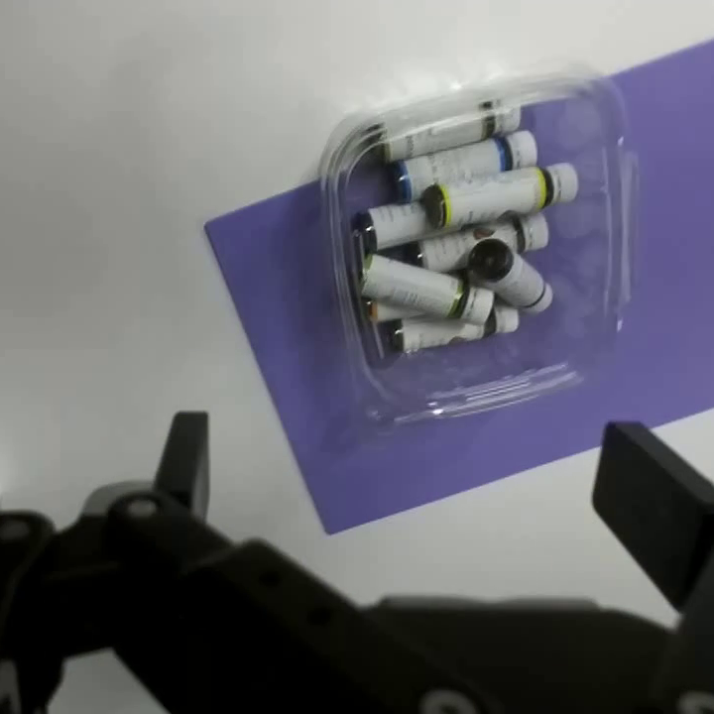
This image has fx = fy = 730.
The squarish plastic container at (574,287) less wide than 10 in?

Yep

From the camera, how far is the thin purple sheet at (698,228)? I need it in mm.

The thin purple sheet at (698,228) appears at a camera distance of 460 mm.

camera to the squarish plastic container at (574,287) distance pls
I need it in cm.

The depth of the squarish plastic container at (574,287) is 46.7 cm.

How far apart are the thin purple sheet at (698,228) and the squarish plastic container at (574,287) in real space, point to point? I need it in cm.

The Euclidean distance from the thin purple sheet at (698,228) to the squarish plastic container at (574,287) measures 8.4 cm.

